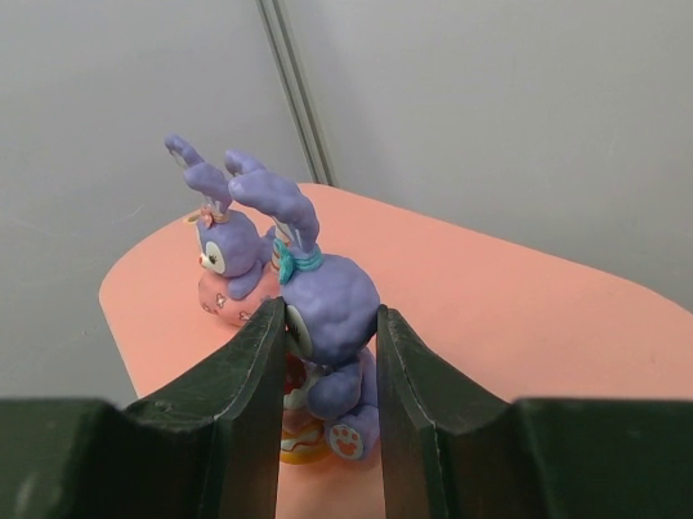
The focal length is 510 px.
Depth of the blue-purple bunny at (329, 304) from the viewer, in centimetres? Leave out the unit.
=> 13.4
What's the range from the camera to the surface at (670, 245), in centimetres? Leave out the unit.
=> 45.1
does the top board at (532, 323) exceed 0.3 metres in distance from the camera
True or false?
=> False.
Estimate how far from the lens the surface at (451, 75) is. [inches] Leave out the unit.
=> 21.7
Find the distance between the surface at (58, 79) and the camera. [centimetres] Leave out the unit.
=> 61.1
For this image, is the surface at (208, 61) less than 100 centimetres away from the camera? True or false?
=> True.
